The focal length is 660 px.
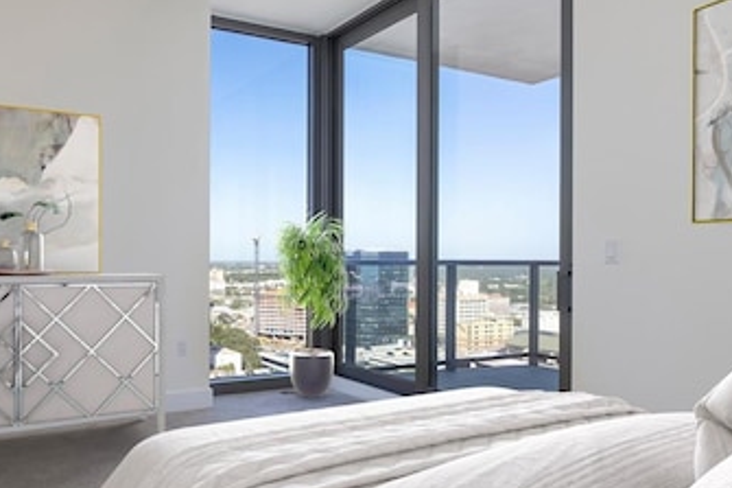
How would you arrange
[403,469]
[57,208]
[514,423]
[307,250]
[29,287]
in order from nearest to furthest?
[403,469], [514,423], [29,287], [57,208], [307,250]

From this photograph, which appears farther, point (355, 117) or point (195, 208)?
point (355, 117)

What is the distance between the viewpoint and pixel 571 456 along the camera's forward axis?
0.91 m

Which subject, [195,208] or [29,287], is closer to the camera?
[29,287]

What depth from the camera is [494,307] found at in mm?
3846

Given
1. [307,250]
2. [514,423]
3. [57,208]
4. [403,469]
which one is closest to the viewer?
[403,469]

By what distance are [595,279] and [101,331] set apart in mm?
2251

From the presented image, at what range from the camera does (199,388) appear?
13.2 feet

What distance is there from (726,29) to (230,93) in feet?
9.91

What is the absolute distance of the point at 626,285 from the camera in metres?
2.89

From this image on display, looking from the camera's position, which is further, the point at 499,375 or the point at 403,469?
the point at 499,375

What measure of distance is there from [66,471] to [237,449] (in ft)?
6.65

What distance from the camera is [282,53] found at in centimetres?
491

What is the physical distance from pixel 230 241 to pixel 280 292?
1.73ft

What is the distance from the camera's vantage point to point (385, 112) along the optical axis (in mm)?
4584

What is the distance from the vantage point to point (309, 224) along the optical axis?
4679mm

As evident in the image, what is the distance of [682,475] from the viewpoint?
891 mm

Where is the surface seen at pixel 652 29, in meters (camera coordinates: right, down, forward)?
(1.10, -0.84, 2.82)

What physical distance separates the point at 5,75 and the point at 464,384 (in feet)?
10.2

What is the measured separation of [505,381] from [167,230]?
2.16 metres

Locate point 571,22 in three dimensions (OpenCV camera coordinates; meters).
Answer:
(0.92, -1.01, 3.26)

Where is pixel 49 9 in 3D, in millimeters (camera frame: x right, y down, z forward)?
(-1775, -1306, 3520)

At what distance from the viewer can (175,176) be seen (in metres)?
3.97
